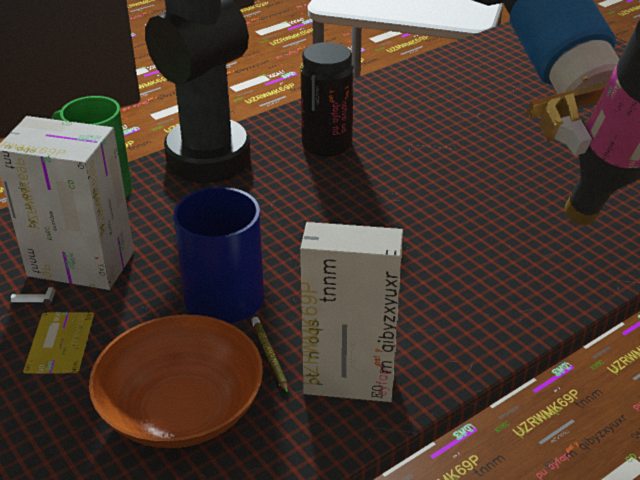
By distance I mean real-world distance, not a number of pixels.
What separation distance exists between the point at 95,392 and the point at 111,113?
15.90 inches

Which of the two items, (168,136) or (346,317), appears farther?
(168,136)

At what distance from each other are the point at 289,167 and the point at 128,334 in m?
0.38

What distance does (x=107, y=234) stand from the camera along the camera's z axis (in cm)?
96.7

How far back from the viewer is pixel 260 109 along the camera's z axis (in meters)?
2.71

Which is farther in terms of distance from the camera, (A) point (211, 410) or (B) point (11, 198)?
(B) point (11, 198)

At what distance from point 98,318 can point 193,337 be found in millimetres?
124

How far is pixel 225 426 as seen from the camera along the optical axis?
2.595ft

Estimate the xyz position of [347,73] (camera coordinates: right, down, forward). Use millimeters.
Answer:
(34, -204, 1132)

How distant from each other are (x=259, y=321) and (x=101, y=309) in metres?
0.17

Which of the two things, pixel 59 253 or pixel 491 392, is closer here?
pixel 491 392

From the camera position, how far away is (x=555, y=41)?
2.481ft

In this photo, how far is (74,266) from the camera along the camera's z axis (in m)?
0.98

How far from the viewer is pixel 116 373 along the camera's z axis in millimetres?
864

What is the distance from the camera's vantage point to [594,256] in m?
1.03

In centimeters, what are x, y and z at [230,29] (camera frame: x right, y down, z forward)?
(-10.3, -24.3, 106.6)

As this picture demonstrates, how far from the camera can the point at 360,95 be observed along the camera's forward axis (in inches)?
52.04
